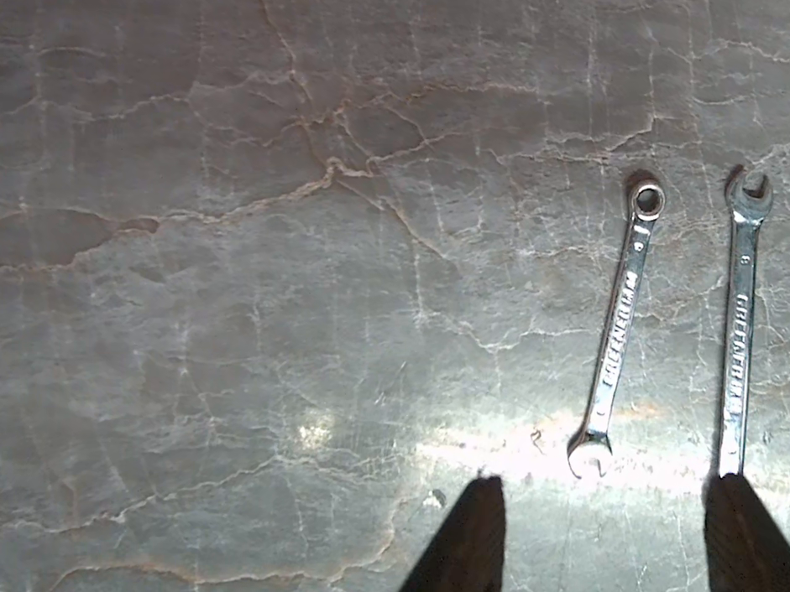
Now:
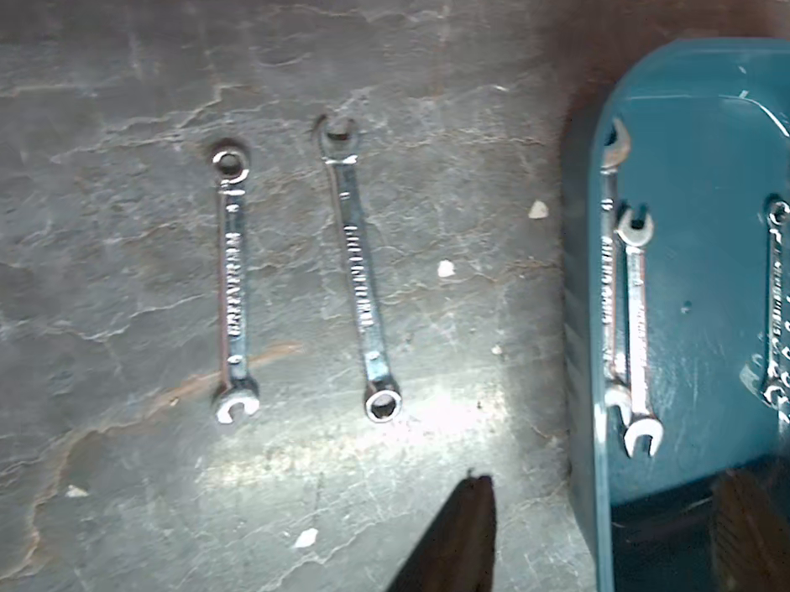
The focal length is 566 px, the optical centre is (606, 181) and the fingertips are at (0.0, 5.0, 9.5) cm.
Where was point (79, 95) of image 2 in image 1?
[534, 100]
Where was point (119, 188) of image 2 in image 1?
[544, 200]
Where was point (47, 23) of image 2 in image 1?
[527, 26]
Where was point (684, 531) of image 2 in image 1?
out of view
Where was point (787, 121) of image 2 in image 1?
out of view
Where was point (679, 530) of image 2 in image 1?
out of view
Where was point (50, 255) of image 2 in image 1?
[473, 253]
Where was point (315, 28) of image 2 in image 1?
[754, 70]
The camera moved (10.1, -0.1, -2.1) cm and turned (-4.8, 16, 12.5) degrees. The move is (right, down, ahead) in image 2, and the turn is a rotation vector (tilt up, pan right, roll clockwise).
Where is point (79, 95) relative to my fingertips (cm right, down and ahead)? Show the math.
Match in image 1: (534, 100)
Lens distortion: small
Corrected for the turn = (534, 100) rotated by (4.8, -16, -12.5) degrees = (338, 80)
Disparity in x = 338 - 79 = 259 px
Pixels from centre = 338 - 606 = -268 px
Depth = (focal length · move right - pixels from centre · move ahead) / disparity = (566 · 10.1 - (-268) · (-2.1)) / 259 = (5716.6 - 562.8) / 259 = 5153.8 / 259 = 19.9 cm
Right of the camera = (x - centre x) · depth / focal length = (79 - 606) · 19.9 / 566 = -18.5 cm
Down from the camera = (y - centre y) · depth / focal length = (95 - 181) · 19.9 / 566 = -3.0 cm
From the fingertips = (right, down, depth) - fingertips = (-18.5, -3.0, 19.9) - (0.0, 5.0, 9.5) = (-18.5, -8.0, 10.4) cm
Between the fingers? no
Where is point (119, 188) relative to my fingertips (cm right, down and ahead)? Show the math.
Match in image 1: (544, 200)
Lens distortion: small
Corrected for the turn = (544, 200) rotated by (4.8, -16, -12.5) degrees = (377, 184)
Disparity in x = 377 - 119 = 258 px
Pixels from centre = 377 - 606 = -229 px
Depth = (focal length · move right - pixels from centre · move ahead) / disparity = (566 · 10.1 - (-229) · (-2.1)) / 258 = (5716.6 - 480.9) / 258 = 5235.7 / 258 = 20.3 cm
Right of the camera = (x - centre x) · depth / focal length = (119 - 606) · 20.3 / 566 = -17.5 cm
Down from the camera = (y - centre y) · depth / focal length = (188 - 181) · 20.3 / 566 = 0.3 cm
From the fingertips = (right, down, depth) - fingertips = (-17.5, 0.3, 20.3) - (0.0, 5.0, 9.5) = (-17.5, -4.7, 10.8) cm
Between the fingers? no
